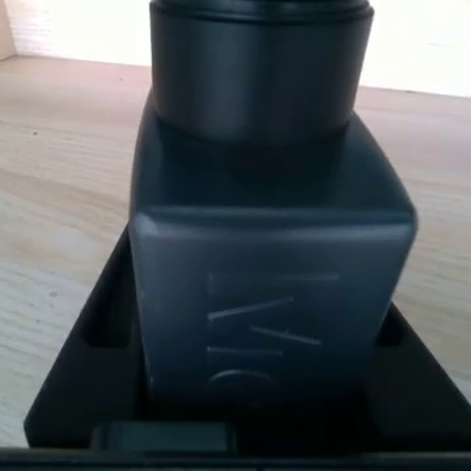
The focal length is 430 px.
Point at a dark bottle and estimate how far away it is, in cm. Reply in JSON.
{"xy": [272, 217], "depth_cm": 5.4}
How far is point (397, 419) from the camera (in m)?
0.067
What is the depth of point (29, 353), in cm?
15.0
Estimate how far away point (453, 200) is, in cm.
22.0
